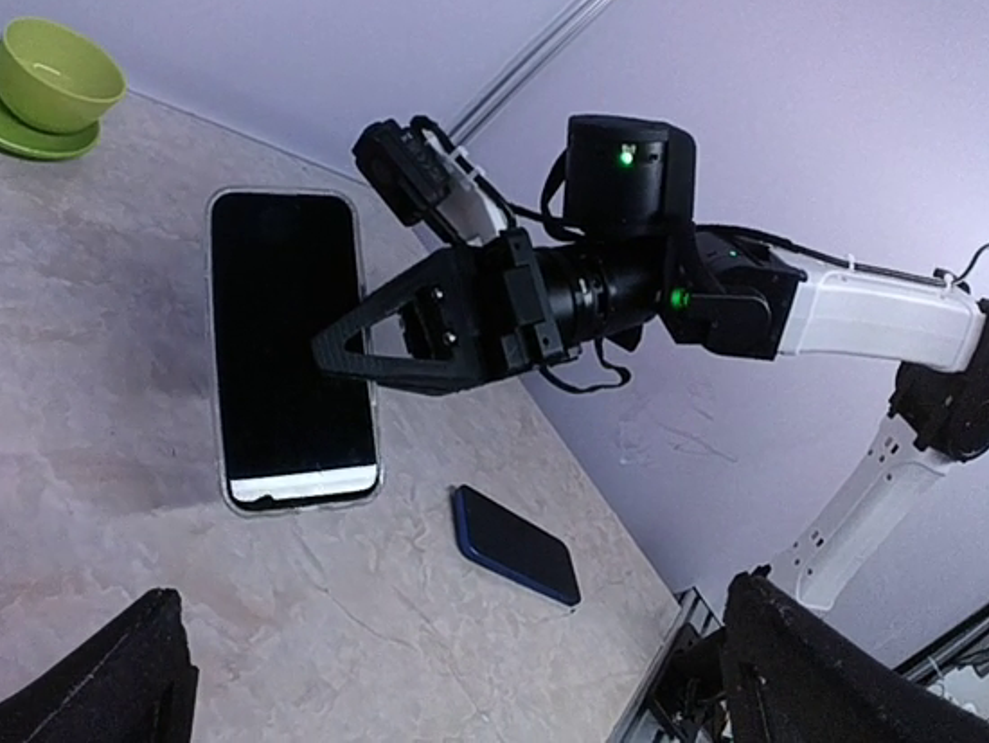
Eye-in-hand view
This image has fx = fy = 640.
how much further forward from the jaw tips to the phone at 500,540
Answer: 0.293m or so.
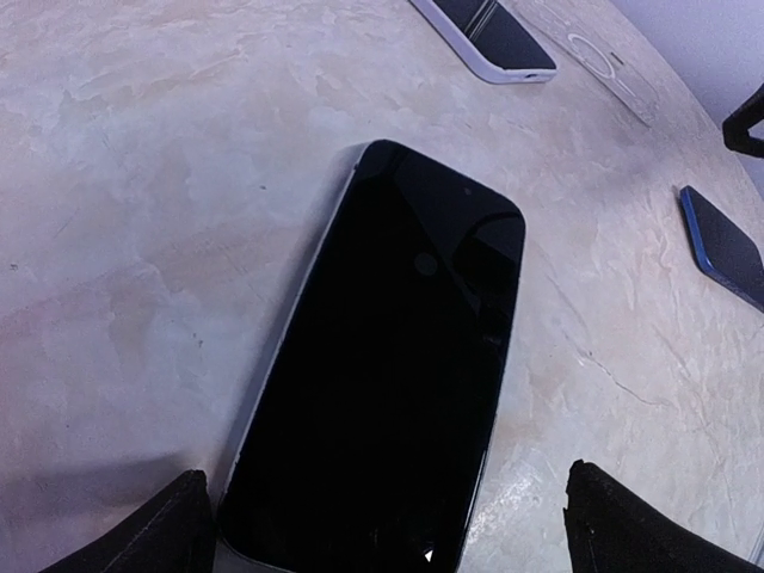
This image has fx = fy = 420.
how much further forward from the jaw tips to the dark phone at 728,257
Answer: 0.161m or so.
